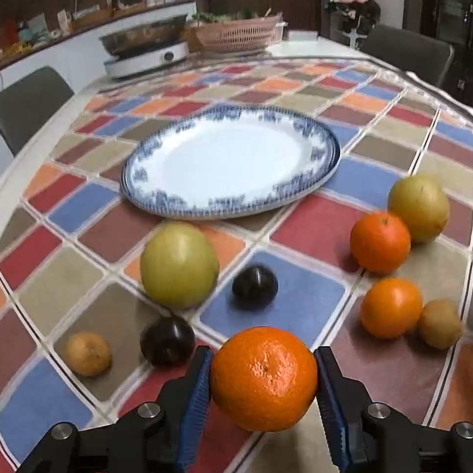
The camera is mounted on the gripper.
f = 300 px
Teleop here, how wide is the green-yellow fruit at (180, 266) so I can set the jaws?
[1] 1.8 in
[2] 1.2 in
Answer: 1
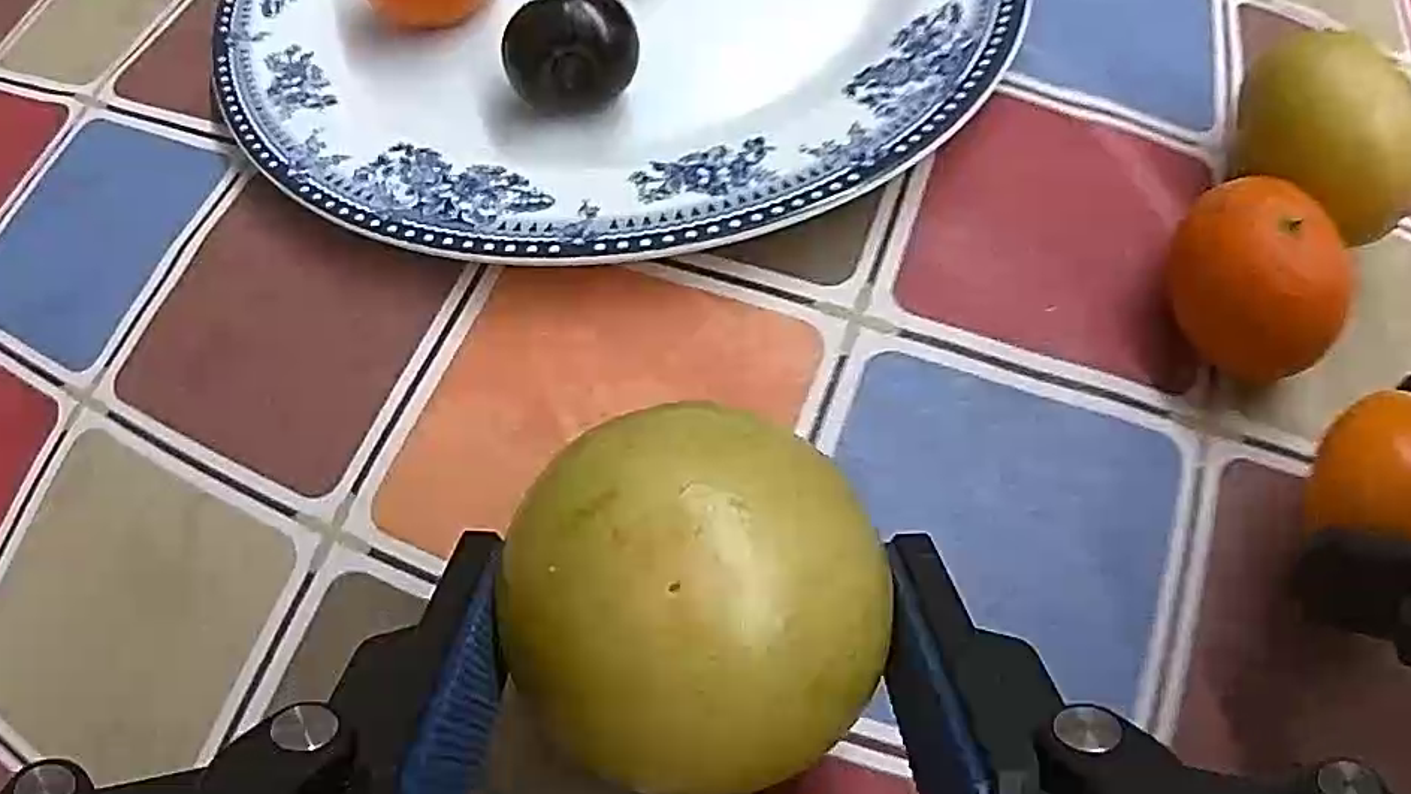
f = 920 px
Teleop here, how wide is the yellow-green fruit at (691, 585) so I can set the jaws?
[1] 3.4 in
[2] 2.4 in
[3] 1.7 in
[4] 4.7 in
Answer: 3
